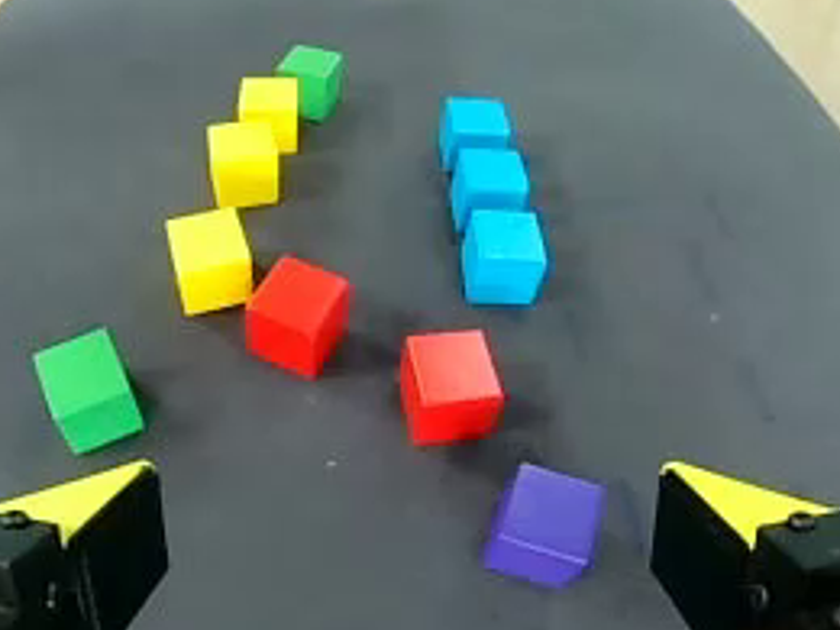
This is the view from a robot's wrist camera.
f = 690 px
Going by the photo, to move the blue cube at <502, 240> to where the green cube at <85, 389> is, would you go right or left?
Left
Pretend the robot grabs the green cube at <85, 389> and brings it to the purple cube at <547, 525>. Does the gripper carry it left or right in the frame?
Right
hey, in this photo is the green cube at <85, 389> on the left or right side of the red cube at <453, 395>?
Left
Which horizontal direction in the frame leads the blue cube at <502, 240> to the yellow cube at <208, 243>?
Left
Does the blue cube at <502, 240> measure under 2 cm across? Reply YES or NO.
NO
